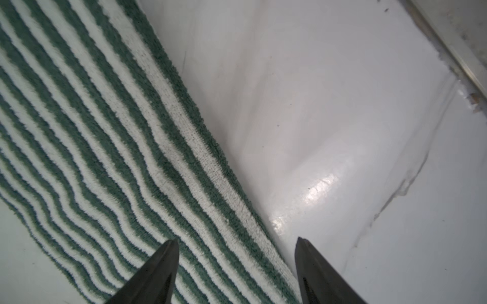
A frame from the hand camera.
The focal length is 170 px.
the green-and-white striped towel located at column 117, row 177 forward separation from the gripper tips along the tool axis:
4.8 centimeters
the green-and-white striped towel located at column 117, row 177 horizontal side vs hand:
left
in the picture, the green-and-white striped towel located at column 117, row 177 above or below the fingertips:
above
